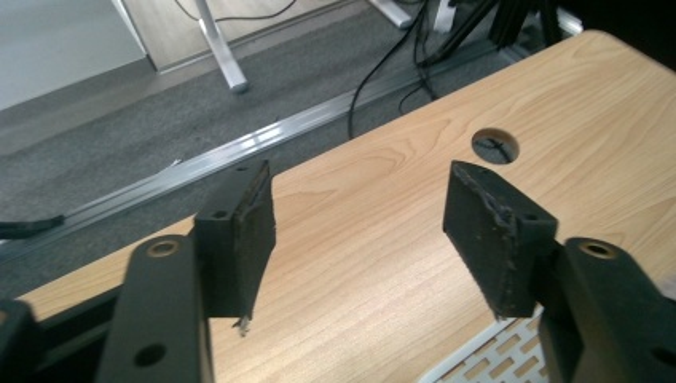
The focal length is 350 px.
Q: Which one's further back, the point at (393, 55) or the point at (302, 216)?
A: the point at (393, 55)
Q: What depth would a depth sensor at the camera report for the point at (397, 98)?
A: 1.273m
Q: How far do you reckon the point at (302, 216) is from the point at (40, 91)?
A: 1.435m
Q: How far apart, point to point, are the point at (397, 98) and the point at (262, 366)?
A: 1.151m
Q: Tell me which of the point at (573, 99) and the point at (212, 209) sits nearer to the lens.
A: the point at (212, 209)
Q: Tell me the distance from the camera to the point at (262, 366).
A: 0.266m
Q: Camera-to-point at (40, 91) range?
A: 1.243m
